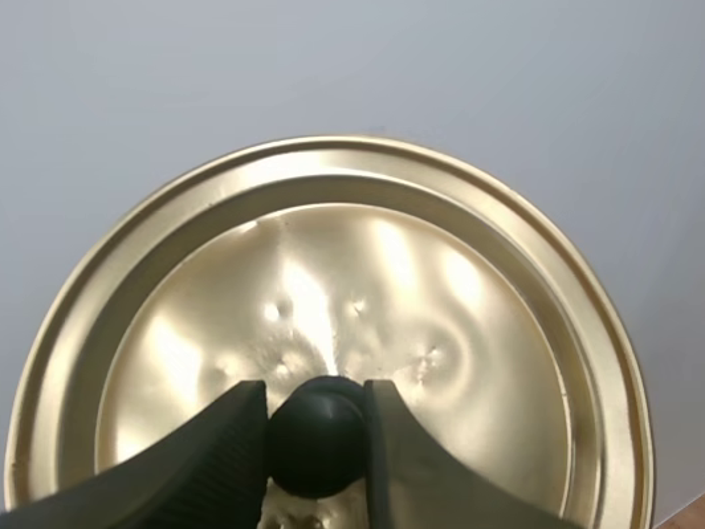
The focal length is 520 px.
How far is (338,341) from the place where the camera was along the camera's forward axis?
148 millimetres

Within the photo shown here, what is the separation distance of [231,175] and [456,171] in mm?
66

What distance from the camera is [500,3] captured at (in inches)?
12.13

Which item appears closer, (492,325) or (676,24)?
(492,325)

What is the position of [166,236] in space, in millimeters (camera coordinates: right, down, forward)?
(-54, -8, 151)

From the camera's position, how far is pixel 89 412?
0.150 meters

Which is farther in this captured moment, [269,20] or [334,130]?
[334,130]

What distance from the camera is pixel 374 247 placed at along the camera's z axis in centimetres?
15.4

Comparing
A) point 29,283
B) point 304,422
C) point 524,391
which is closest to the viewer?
point 304,422

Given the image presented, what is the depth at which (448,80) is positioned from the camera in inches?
12.45

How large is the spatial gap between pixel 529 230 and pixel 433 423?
6.0 cm

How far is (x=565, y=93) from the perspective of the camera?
0.338 m

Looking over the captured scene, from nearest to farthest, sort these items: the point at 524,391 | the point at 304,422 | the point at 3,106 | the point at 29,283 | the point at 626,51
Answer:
the point at 304,422, the point at 524,391, the point at 3,106, the point at 29,283, the point at 626,51

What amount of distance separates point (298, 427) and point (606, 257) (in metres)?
0.351

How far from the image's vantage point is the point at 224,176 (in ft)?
0.502

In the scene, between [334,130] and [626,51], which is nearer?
[334,130]

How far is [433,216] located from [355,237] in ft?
0.079

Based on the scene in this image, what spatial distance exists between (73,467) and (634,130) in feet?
1.266

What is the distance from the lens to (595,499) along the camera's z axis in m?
0.129

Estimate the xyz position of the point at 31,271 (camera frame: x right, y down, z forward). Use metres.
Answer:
(-0.183, 0.004, 0.297)

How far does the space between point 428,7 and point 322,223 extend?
0.206 meters

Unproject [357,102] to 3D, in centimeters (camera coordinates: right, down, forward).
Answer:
(0.3, -9.6, 30.8)

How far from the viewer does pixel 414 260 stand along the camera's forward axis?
153 millimetres
